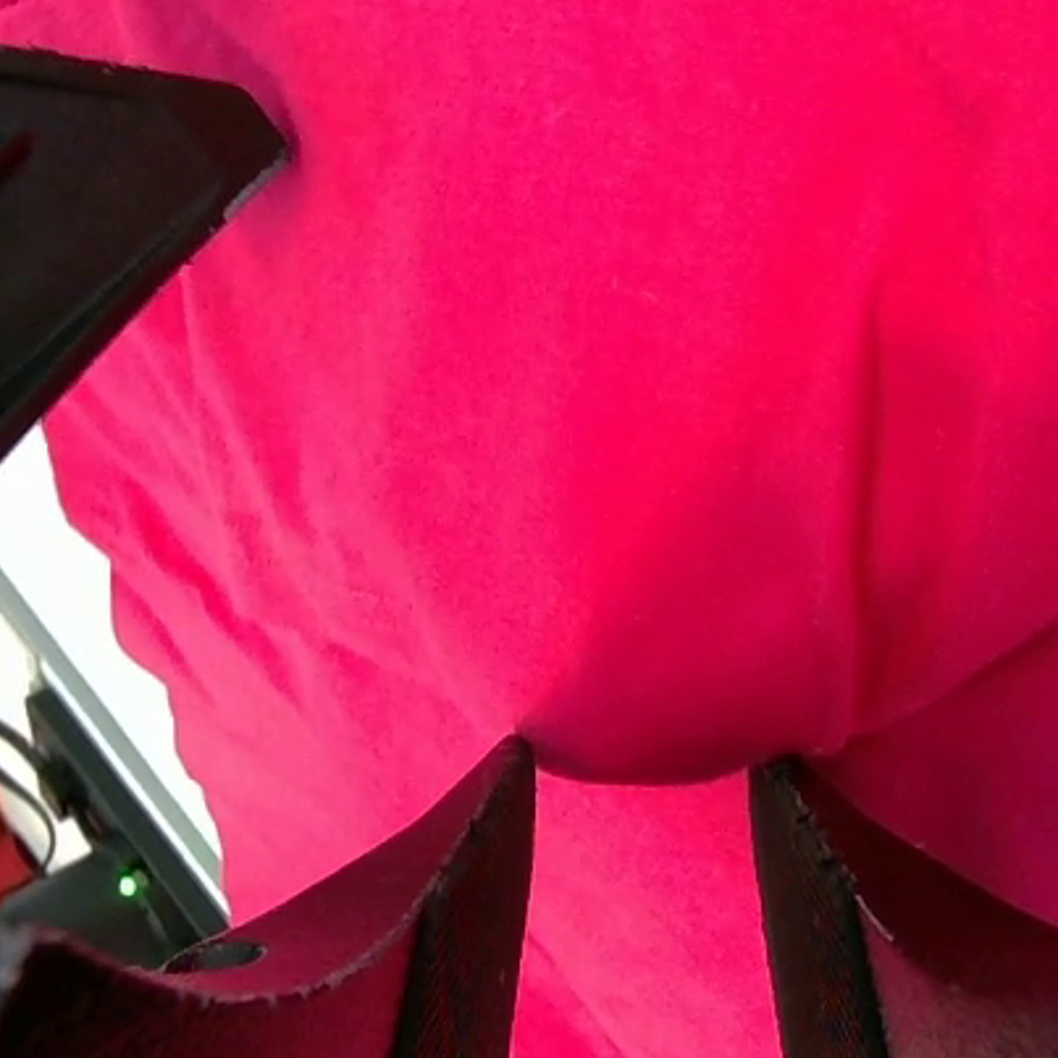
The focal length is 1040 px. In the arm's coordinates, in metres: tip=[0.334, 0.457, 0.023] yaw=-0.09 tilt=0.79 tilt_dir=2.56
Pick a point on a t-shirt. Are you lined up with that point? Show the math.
T-shirt: at (907, 374)
Where the gripper would land if it went straight down: (646, 731)
Error right in the picture: about 0.032 m
Error up in the picture: about 0.059 m
Picture right, in the arm's axes = (cos(yaw), sin(yaw)) = (cos(-0.09), sin(-0.09)) = (0.996, -0.090)
Picture up, in the arm's axes = (-sin(yaw), cos(yaw)) = (0.090, 0.996)
Move = error right * picture right + error up * picture up = 0.032 * (0.996, -0.090) + 0.059 * (0.090, 0.996) = (0.037, 0.056) m
Target = tip + move = (0.334, 0.457) + (0.037, 0.056) = (0.371, 0.513) m
Length of the move = sqrt(0.037^2 + 0.056^2) = 0.067 m
Lined up (within 0.02 m)? 0.067 >= 0.02, so no
